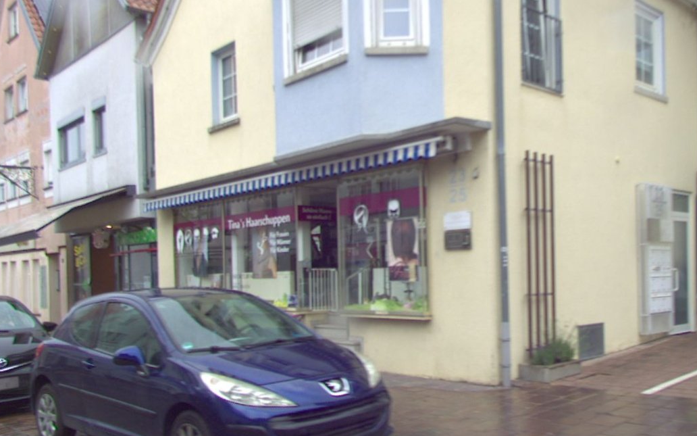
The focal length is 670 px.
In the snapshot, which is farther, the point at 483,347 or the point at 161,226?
the point at 161,226

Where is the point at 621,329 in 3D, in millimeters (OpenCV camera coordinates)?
(4296, 1690, 10135)

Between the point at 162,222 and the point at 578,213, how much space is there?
9.67 meters

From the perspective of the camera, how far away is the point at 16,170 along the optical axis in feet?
87.0

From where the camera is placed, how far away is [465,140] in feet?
28.7

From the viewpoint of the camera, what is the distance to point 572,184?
31.4 ft

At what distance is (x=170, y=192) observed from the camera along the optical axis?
14.2m

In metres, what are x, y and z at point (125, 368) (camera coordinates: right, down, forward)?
(-1.81, 1.21, 5.64)

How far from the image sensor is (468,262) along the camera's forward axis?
8.67 metres

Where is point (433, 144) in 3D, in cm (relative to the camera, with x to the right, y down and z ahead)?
(110, -90, 866)

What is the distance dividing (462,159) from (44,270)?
19819mm

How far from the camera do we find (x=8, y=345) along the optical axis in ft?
28.2

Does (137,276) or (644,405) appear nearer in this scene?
(644,405)

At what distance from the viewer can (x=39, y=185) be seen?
2440 centimetres

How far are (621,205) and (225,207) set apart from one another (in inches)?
306

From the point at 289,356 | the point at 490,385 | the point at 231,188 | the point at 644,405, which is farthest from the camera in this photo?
the point at 231,188

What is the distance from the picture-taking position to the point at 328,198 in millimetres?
13609

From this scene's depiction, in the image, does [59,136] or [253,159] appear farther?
[59,136]

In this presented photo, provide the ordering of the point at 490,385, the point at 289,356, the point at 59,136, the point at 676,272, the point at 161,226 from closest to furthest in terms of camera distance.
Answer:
1. the point at 289,356
2. the point at 490,385
3. the point at 676,272
4. the point at 161,226
5. the point at 59,136

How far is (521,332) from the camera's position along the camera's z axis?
8541 millimetres

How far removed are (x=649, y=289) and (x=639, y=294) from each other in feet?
0.83

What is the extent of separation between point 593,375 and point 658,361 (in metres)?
1.39

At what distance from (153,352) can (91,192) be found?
48.7ft
